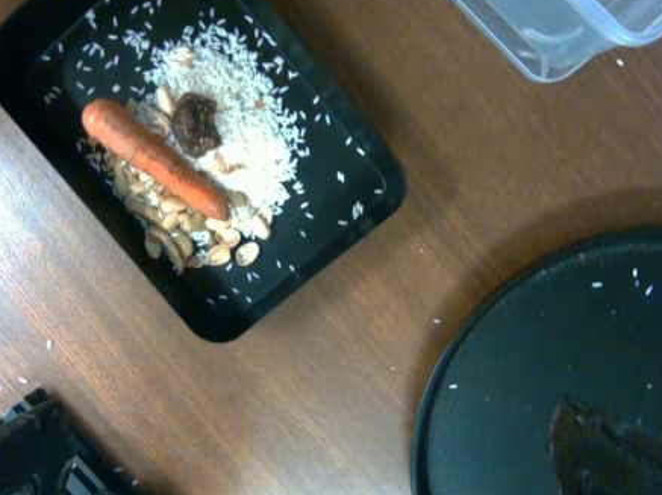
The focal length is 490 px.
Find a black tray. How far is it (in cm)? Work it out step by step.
Position in the image: (220, 300)
Edges: (88, 207), (294, 35)
Apparent size = √((294 - 88)² + (207 - 35)²) = 268 px
Real size ≈ 19.4 cm
Depth = focal length × real size / apparent size = 490 × 19.4 / 268 = 35.5 cm
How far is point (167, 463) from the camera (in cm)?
40.2
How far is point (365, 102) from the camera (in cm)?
36.8
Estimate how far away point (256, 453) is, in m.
0.399
